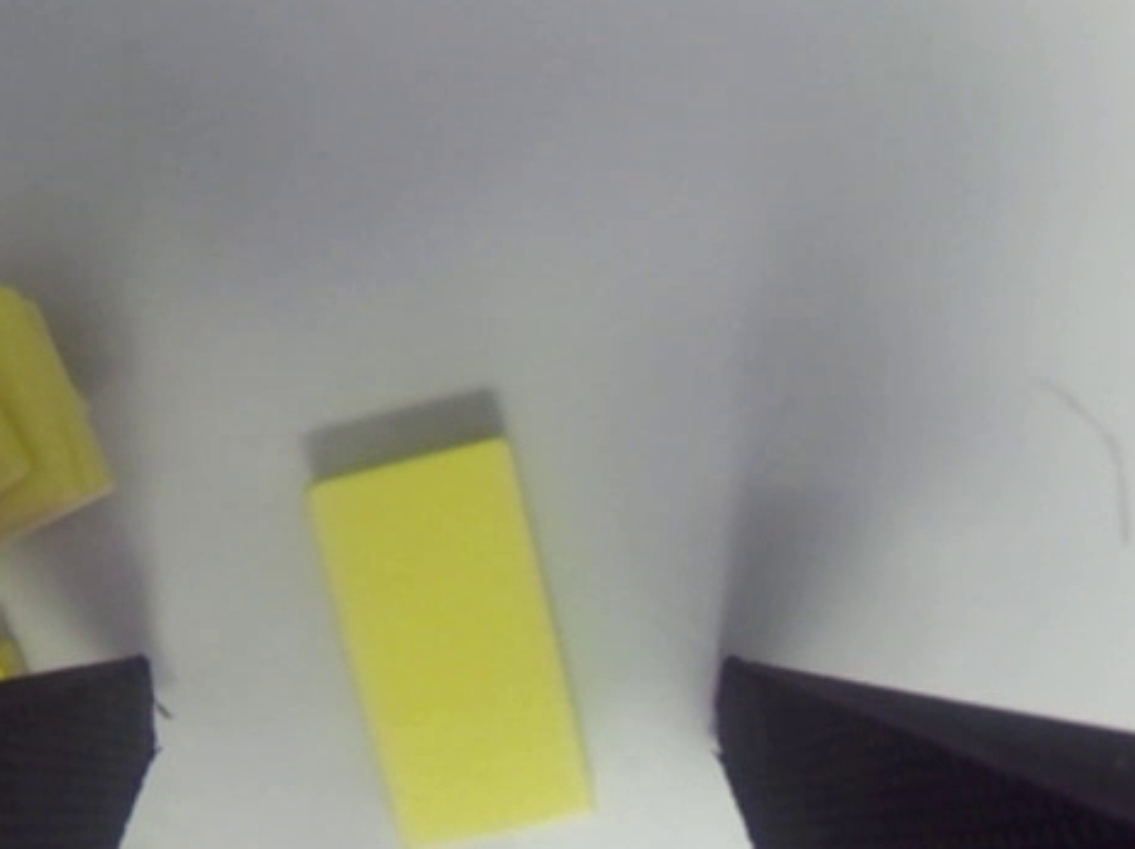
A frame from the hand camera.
- What's the actual width across the yellow brick at x=443, y=640? In centimetres, please. Tell me briefly.
- About 2.1 cm, judging by the image.
